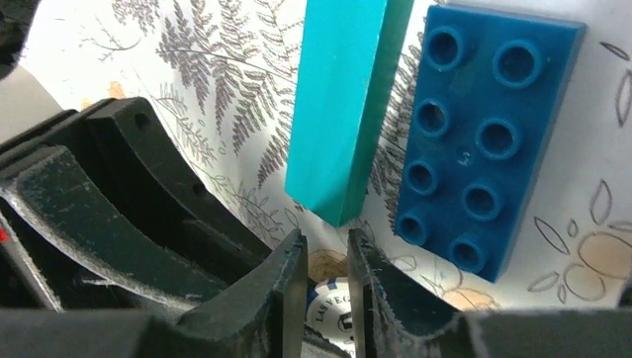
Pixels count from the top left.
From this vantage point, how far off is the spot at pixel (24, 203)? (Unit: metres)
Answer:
The spot at pixel (24, 203) sits about 0.108 metres away.
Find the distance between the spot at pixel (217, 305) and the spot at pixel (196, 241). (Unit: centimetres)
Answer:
About 8.1 centimetres, straight-line.
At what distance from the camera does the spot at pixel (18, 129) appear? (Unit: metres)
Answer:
The depth is 0.135 metres.
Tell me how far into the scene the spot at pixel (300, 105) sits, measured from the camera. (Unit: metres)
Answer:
Close to 0.129 metres.
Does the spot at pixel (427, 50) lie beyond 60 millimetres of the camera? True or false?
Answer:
true
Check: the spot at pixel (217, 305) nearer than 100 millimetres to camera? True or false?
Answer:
true
